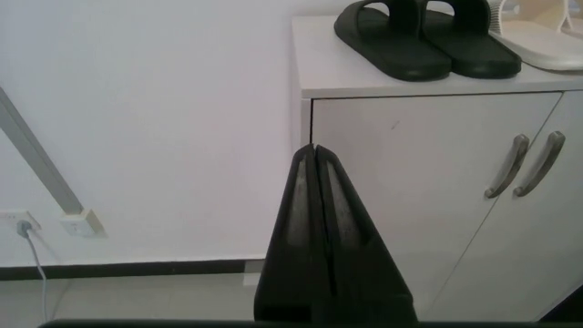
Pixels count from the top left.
Input: Give the 3D distance separating the spot at pixel (373, 206) and the black slippers seen at (428, 37). Answer in centimetres. Answer in a sentence.
Output: The straight-line distance between the spot at pixel (373, 206) and the black slippers seen at (428, 37) is 18.7 cm.
Input: How far away does the black slippers seen at (428, 37) sit from the point where this was shot in centimetres? Answer in a sentence.
Output: The camera is separated from the black slippers seen at (428, 37) by 30.4 cm.
Input: 23 cm: is the spot at pixel (166, 109) farther than that from the camera? Return a boolean.
Output: True
Input: the spot at pixel (326, 124) further than 60 cm from cam
Return a boolean.
Output: False
Input: Find the distance between the spot at pixel (373, 206) and the camera. Answer in centimetres. Answer in a sentence.
Output: From where the picture was taken, the spot at pixel (373, 206) is about 33.5 cm away.
